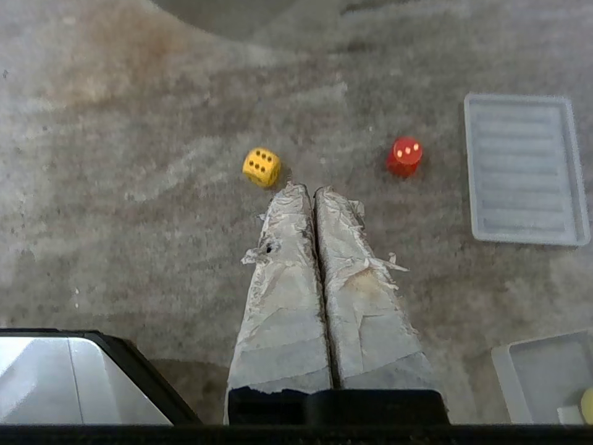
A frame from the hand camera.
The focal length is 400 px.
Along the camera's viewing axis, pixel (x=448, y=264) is 65.4 cm out.
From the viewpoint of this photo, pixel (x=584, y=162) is 70.0 cm away.
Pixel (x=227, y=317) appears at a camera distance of 63.6 cm.
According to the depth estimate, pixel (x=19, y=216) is 68.8 cm from the camera.
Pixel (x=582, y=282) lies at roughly 64.5 cm from the camera.
